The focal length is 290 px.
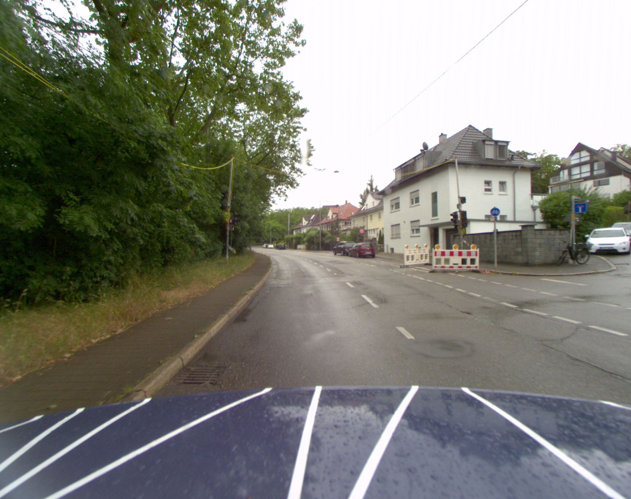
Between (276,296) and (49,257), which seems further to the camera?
(276,296)

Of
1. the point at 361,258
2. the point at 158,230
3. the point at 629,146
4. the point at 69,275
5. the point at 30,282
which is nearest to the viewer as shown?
the point at 30,282

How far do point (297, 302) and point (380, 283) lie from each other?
4.46m

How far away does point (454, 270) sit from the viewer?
43.6ft

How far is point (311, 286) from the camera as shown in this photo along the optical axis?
11096mm

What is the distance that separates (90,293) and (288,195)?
23.9 metres

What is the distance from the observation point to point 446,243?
73.6 feet

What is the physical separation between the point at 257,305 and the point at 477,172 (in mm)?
22587

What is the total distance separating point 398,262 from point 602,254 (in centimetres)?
1172

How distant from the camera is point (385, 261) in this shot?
73.8ft

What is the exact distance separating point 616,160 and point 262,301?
240ft

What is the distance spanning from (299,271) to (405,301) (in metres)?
9.19

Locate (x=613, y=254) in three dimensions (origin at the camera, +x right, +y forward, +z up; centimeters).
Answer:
(1678, 1578, -28)

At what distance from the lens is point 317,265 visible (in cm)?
2038

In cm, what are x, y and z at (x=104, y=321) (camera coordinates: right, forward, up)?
(-356, 489, -121)

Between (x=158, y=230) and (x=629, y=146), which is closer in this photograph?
(x=158, y=230)

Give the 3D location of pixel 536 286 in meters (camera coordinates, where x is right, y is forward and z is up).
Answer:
(7.59, 9.71, -1.26)

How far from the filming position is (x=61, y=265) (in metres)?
6.03

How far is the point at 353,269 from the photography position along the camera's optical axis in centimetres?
1717

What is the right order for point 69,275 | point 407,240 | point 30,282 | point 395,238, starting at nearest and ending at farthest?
point 30,282 < point 69,275 < point 407,240 < point 395,238

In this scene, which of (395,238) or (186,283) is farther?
(395,238)

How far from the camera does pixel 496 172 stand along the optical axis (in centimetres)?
2338

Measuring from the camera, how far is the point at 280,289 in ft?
34.7
